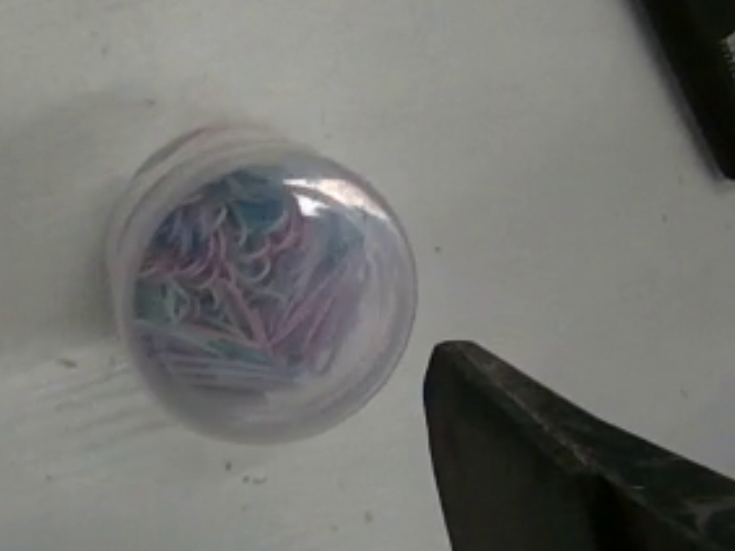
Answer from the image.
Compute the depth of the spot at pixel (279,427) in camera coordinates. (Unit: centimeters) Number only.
22.3
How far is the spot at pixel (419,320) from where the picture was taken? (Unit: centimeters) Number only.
26.7
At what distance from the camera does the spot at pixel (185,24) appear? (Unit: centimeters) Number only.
23.0
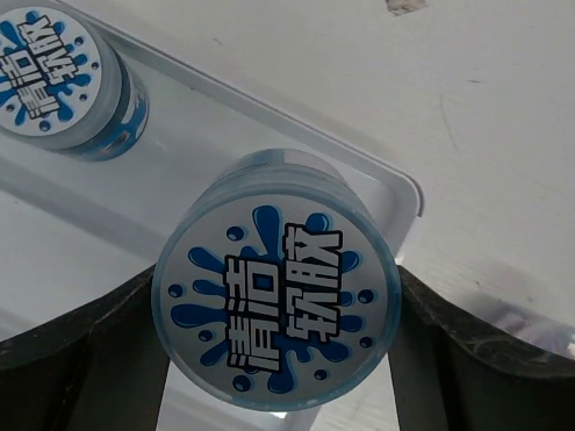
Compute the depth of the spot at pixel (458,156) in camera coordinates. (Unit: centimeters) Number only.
28.8
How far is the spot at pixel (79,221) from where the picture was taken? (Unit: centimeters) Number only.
27.4
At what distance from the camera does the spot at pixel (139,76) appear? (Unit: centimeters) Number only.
27.6
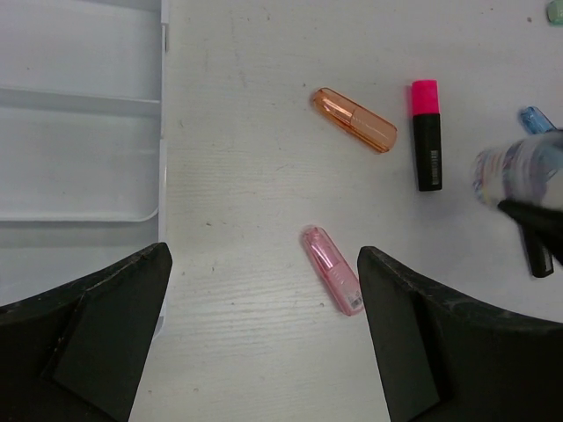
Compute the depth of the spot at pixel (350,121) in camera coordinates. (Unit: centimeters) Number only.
30.2
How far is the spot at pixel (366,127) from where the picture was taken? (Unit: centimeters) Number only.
30.6
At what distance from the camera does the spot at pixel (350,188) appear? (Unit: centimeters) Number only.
31.4
